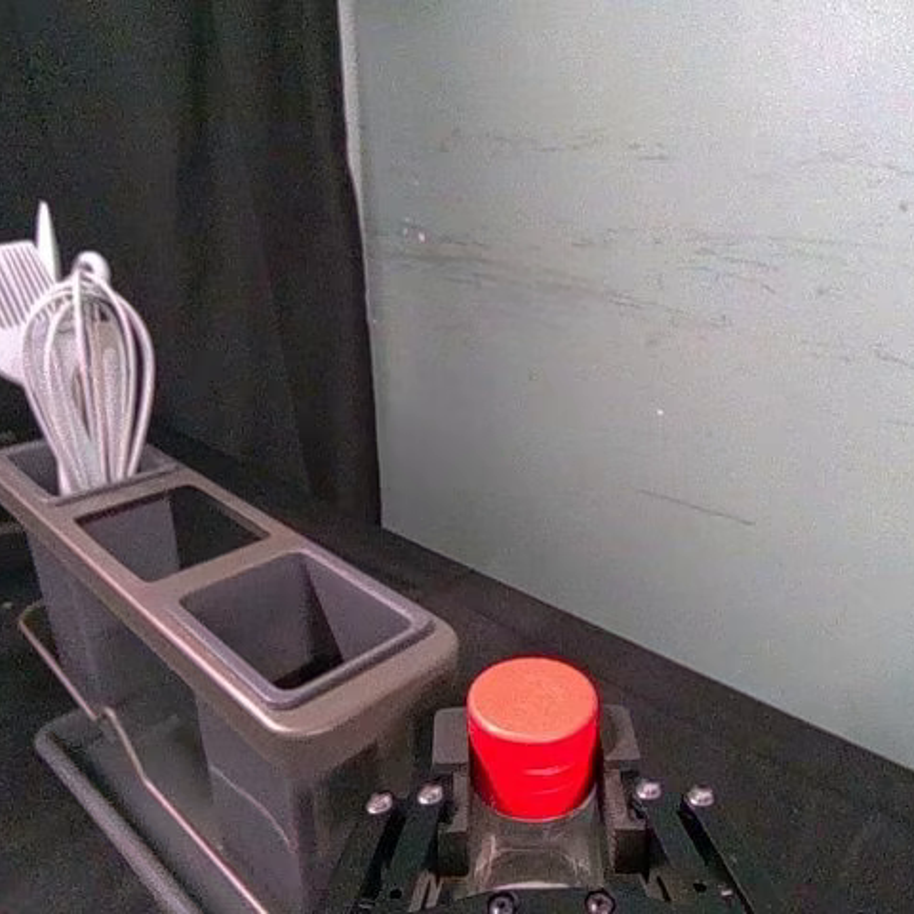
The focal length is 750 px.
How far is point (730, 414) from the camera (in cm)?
71.0
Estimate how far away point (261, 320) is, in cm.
93.1
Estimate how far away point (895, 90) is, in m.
0.545
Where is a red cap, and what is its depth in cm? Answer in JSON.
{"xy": [530, 709], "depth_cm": 13.6}
